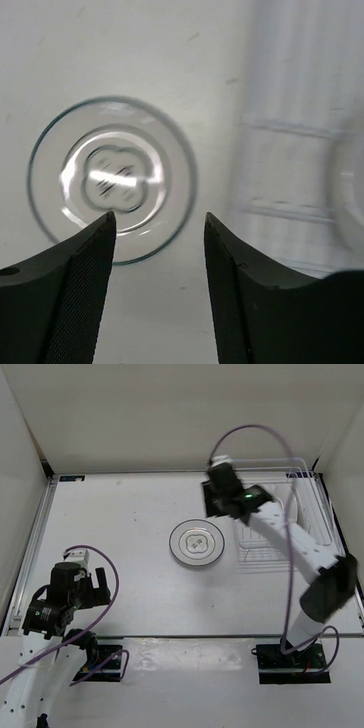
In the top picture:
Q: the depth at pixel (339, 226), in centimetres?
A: 38.5 cm.
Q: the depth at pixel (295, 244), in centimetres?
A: 38.2 cm.
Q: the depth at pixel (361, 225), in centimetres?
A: 38.8 cm.
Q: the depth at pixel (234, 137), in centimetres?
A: 37.1 cm.
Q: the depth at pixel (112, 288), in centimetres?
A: 36.7 cm.
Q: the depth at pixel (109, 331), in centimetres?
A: 36.9 cm.
